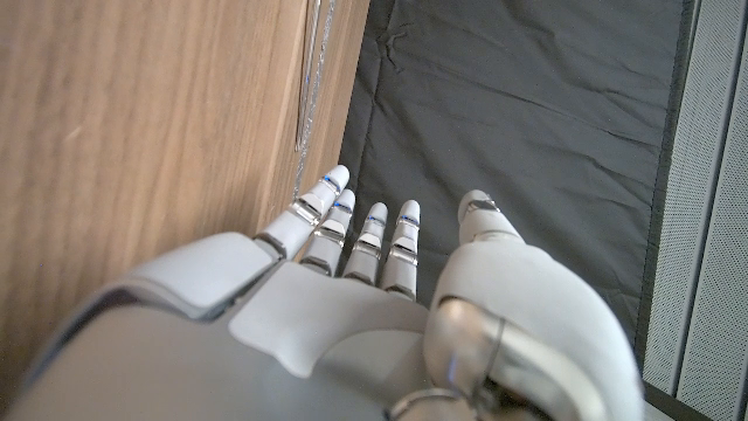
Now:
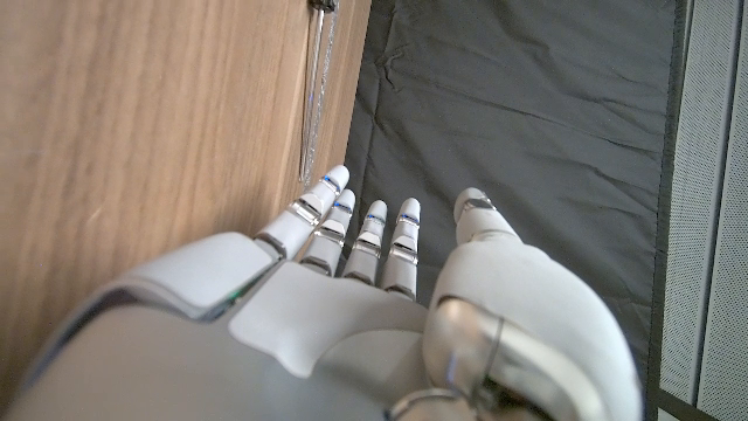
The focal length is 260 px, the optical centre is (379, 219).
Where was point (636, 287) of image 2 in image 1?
[626, 278]
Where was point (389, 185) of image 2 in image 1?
[388, 168]
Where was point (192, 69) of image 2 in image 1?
[182, 2]
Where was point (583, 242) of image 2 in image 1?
[578, 233]
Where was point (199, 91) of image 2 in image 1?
[190, 30]
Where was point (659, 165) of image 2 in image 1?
[657, 159]
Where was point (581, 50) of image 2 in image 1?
[586, 38]
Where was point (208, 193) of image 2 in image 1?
[200, 144]
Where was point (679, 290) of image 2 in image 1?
[668, 283]
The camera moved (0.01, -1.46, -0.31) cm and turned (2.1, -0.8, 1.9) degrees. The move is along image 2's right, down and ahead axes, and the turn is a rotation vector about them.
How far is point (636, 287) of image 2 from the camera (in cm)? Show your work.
In image 1: (626, 278)
Lens distortion: small
Without the rotation = (626, 278) rotated by (-2.1, 0.8, -1.9) degrees = (637, 280)
Disparity in y = 280 − 287 = -7 px, too small to triangulate
Depth by eye ≈ 63.1 cm
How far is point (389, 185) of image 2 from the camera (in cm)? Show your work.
In image 1: (388, 168)
Lens distortion: small
Without the rotation = (388, 168) rotated by (-2.1, 0.8, -1.9) degrees = (390, 177)
Disparity in y = 177 − 185 = -8 px, too small to triangulate
Depth by eye ≈ 58.1 cm
